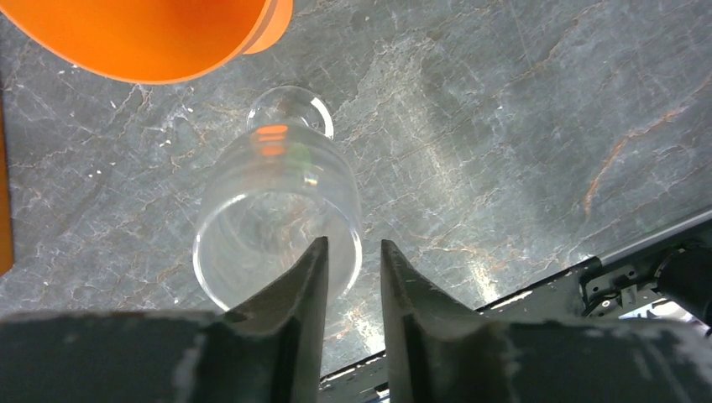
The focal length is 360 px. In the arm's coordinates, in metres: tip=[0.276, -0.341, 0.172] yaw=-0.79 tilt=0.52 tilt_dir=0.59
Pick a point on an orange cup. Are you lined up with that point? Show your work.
Orange cup: pixel (139, 41)
Going straight down, the gripper lands at: (337, 155)
Offset right in the picture ≈ -0.078 m
Offset up in the picture ≈ 0.079 m
Picture right, in the arm's axes = (cos(yaw), sin(yaw)) = (cos(-0.79), sin(-0.79)) = (0.704, -0.710)
Picture up, in the arm's axes = (-sin(yaw), cos(yaw)) = (0.710, 0.704)
Move = offset right * picture right + offset up * picture up = -0.078 * (0.704, -0.710) + 0.079 * (0.710, 0.704) = (0.001, 0.111) m
New position = tip + move = (0.276, -0.341) + (0.001, 0.111) = (0.277, -0.230) m
Length of the move = sqrt(0.001^2 + 0.111^2) = 0.111 m
Lined up (within 0.02 m)? 0.111 >= 0.02, so no
